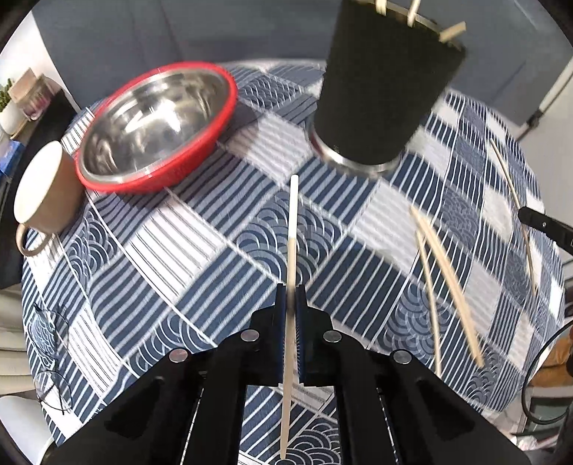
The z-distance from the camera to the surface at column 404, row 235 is 0.206 metres.
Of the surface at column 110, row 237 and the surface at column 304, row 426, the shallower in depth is the surface at column 304, row 426.
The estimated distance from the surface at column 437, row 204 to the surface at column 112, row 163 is 0.359 metres.
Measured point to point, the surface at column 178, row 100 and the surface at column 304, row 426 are 0.349 metres apart.
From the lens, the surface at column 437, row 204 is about 0.223 metres away.
